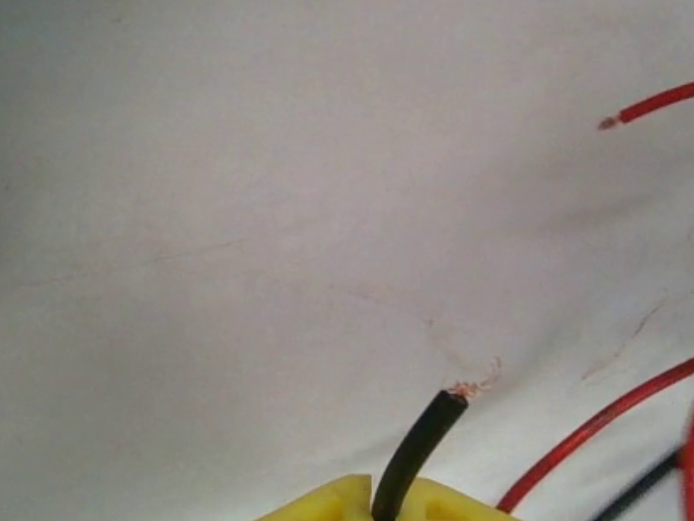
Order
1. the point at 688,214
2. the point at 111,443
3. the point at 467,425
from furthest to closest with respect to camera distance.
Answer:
the point at 688,214 > the point at 467,425 > the point at 111,443

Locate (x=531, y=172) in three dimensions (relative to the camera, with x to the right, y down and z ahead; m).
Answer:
(0.048, -0.023, 0.171)

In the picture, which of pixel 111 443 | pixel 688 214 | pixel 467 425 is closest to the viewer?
pixel 111 443

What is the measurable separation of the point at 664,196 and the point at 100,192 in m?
0.147

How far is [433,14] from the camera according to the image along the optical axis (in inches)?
6.58

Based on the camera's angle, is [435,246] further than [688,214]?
No

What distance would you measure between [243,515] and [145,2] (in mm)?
110

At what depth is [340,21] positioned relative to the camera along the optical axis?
6.25 inches

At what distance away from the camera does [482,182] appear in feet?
0.545

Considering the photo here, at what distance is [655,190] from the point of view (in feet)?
0.602

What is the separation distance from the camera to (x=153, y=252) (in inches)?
5.49

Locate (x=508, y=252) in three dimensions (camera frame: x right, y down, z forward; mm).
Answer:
(41, -2, 166)

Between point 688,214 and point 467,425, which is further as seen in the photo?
point 688,214

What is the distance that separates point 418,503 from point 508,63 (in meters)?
0.126

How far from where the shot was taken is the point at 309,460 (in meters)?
0.144

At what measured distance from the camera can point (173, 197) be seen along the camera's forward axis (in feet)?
0.466

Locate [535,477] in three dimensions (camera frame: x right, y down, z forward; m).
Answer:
(0.046, 0.053, 0.160)

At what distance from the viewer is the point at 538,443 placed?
0.533 feet

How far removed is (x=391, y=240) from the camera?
156 millimetres

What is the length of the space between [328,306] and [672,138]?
4.51 inches

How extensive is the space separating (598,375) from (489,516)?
10.5cm

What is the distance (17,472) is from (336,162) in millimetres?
91

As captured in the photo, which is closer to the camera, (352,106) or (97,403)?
(97,403)
